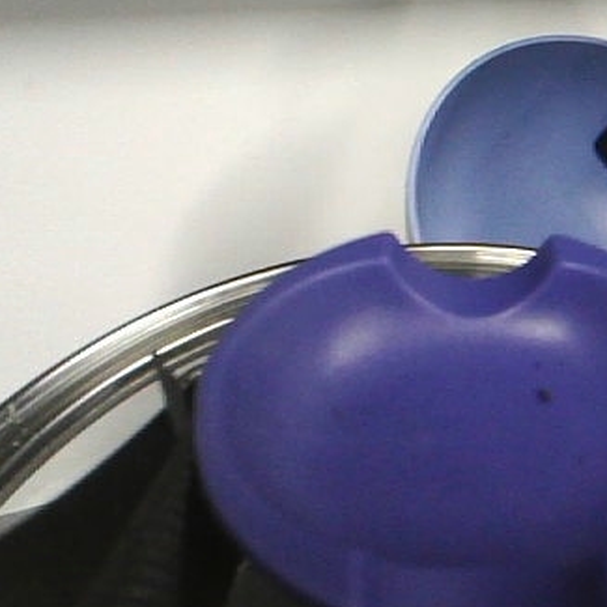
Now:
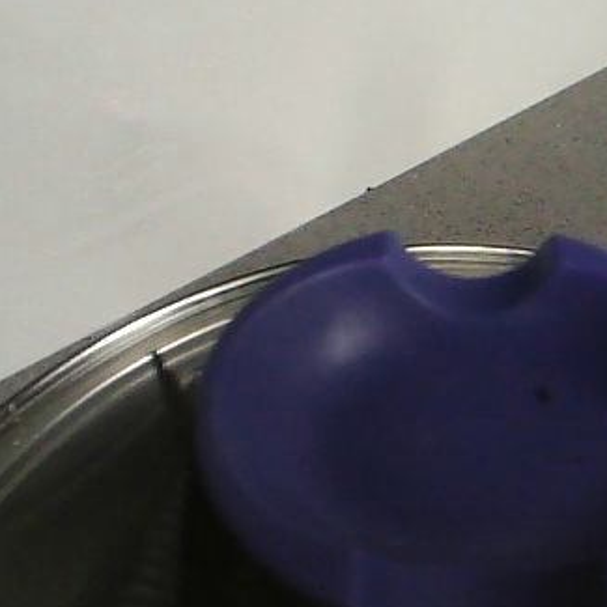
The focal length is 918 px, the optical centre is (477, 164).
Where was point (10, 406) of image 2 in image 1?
on the gripper
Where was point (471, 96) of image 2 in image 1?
out of view
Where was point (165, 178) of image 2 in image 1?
hidden
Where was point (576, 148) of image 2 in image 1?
out of view
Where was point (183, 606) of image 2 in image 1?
on the gripper
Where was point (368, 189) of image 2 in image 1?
out of view
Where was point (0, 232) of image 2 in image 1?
hidden
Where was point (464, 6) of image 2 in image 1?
out of view
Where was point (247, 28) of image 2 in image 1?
hidden
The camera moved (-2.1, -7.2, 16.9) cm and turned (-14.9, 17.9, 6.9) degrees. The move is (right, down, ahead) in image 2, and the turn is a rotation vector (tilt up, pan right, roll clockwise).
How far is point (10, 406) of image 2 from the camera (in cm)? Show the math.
Match in image 1: it moves with the camera, so can't triangulate
Depth by eye ≈ 16.1 cm
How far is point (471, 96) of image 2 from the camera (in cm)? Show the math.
Match in image 1: out of view, so can't triangulate
Depth by eye ≈ 57.4 cm
